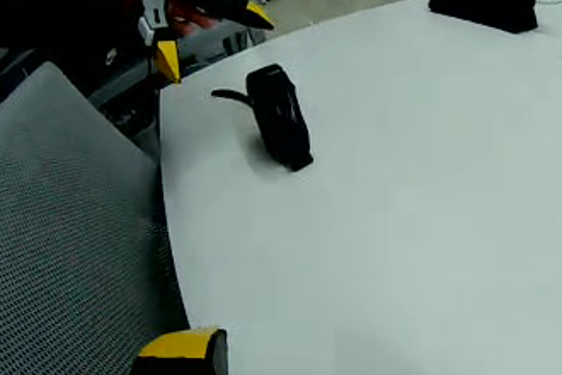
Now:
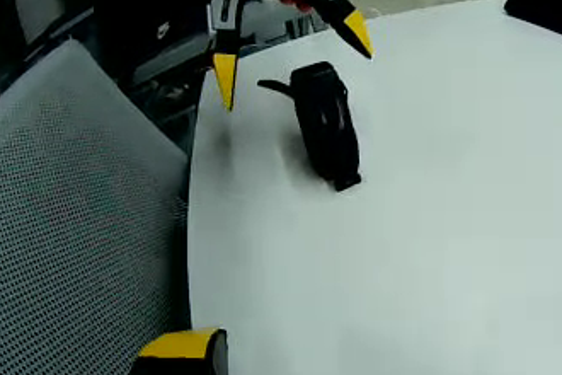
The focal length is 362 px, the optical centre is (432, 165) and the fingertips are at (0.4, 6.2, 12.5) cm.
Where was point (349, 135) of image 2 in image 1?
[301, 124]
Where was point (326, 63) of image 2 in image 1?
[275, 65]
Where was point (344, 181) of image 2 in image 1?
[299, 163]
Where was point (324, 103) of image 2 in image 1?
[277, 97]
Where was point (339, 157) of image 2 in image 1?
[293, 144]
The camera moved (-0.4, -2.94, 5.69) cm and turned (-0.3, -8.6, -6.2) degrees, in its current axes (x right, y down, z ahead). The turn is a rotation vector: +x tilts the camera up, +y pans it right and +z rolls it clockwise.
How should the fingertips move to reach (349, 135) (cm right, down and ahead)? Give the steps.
Match in image 1: (301, 124)
Lens distortion: too large to triangulate
Depth ≈ 29.5 cm
Right of the camera = (x − centre x) × depth ÷ focal length = (349 − 432) × 29.5 ÷ 362 = -6.8 cm
Down from the camera = (y − centre y) × depth ÷ focal length = (135 − 165) × 29.5 ÷ 362 = -2.4 cm
Offset = (right, down, depth) − fingertips = (-6.8, -2.4, 29.5) − (0.4, 6.2, 12.5) = (-7.2, -8.6, 17.0) cm
Between the fingers? no
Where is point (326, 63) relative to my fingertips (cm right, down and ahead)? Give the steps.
Match in image 1: (275, 65)
Lens distortion: too large to triangulate
Depth ≈ 30.4 cm
Right of the camera ≈ -9.5 cm
Down from the camera ≈ -9.0 cm
Offset = (right, down, depth) − fingertips = (-9.5, -9.0, 30.4) − (0.4, 6.2, 12.5) = (-9.9, -15.2, 17.9) cm
Between the fingers? no
